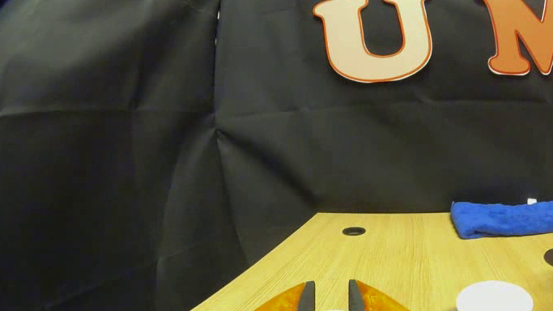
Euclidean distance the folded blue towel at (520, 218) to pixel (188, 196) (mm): 791
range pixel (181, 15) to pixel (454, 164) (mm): 860
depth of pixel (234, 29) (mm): 726
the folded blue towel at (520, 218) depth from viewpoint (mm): 359
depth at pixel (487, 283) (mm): 176
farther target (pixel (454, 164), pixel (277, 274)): pixel (454, 164)
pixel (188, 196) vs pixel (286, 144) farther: pixel (286, 144)
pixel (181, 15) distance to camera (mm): 595
